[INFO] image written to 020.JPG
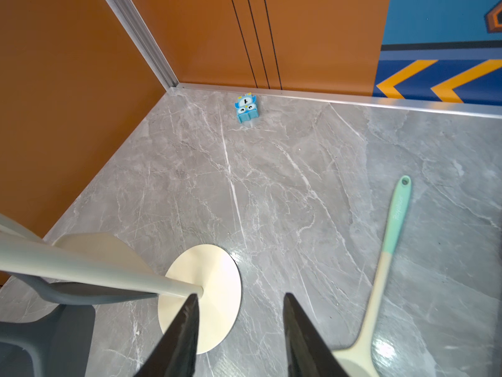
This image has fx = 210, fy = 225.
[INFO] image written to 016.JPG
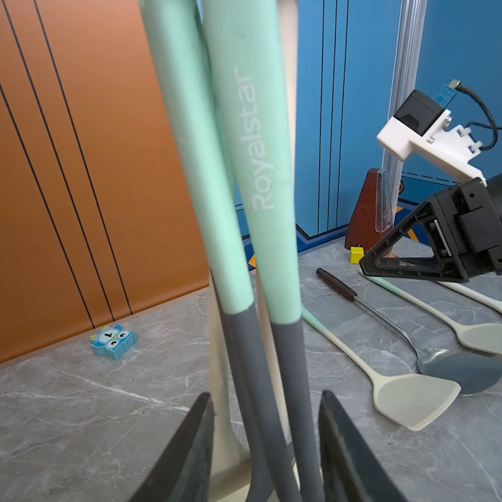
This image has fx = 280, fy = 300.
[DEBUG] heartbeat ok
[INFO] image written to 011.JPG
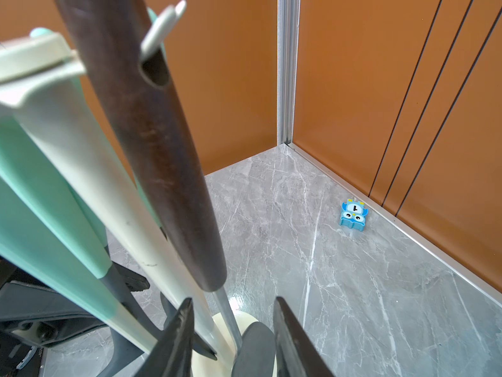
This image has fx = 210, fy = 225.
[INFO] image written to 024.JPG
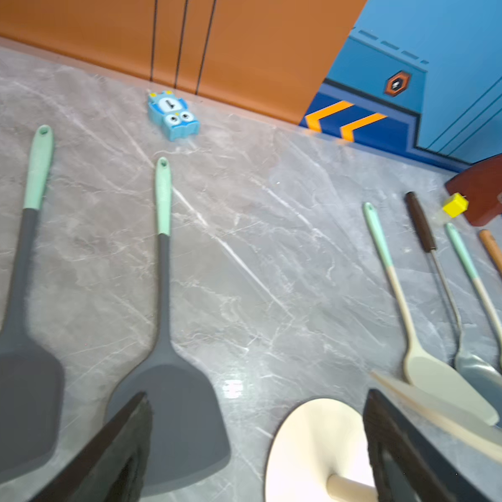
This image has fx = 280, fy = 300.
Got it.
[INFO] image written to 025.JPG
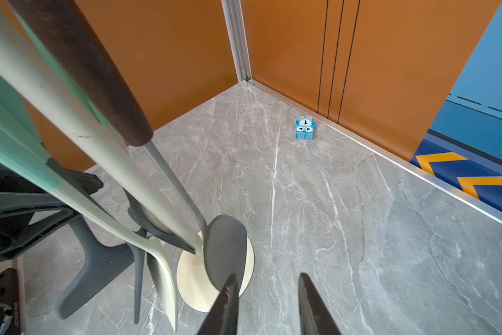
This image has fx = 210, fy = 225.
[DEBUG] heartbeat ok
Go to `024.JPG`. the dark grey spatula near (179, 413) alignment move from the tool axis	left: 0.066 metres and down: 0.130 metres
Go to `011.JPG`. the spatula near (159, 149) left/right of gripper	left
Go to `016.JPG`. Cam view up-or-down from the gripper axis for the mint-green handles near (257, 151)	up
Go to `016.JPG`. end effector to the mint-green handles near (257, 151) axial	0.011 metres
